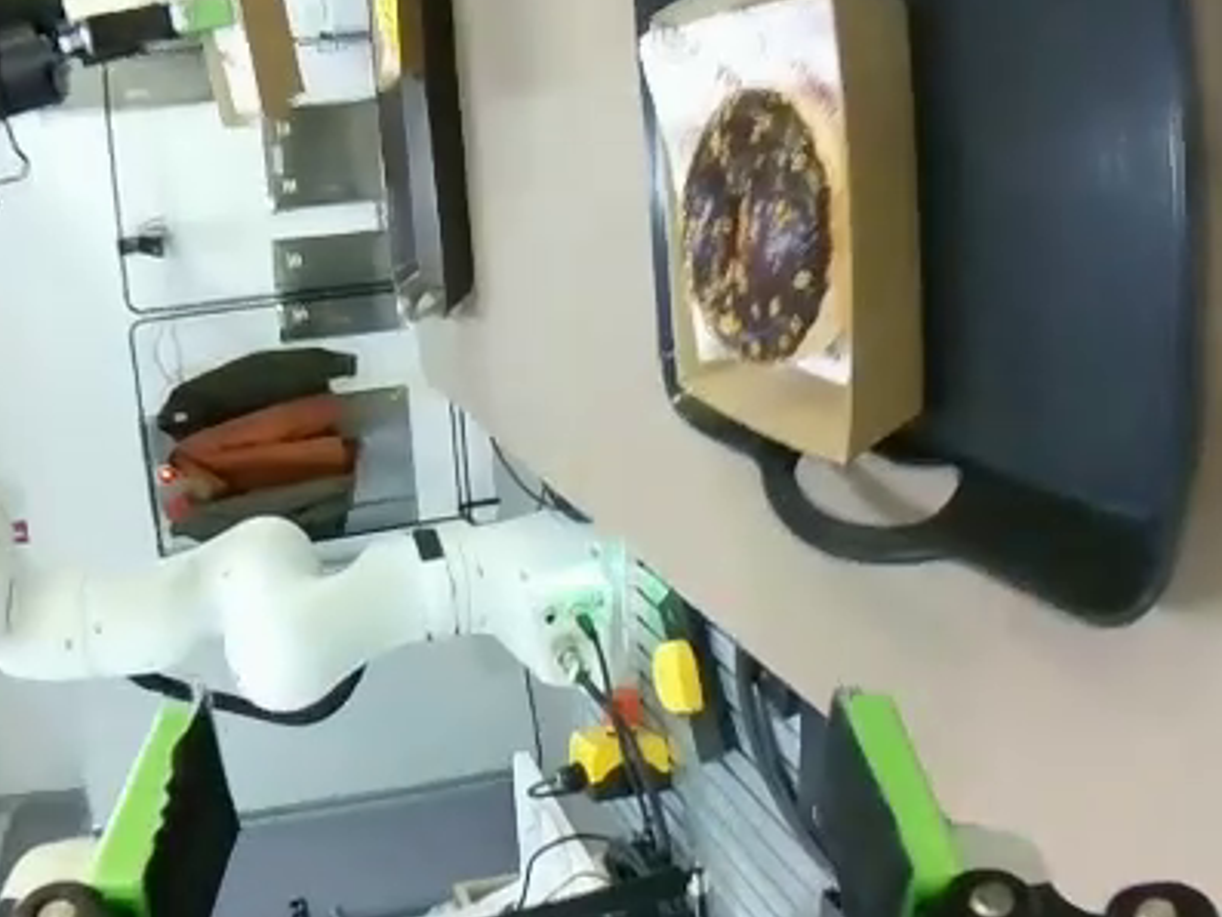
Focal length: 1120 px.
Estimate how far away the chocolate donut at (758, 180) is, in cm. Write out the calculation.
Physical span: about 9.1 cm
Edge pixels: (757, 90), (757, 358)
Span in the image = 358 - 90 = 268 px
Depth = focal length * physical span / span in the image = 1120 * 9.1 / 268 = 38.0 cm
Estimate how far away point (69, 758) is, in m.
4.476
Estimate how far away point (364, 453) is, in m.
4.511
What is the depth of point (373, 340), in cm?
452.2
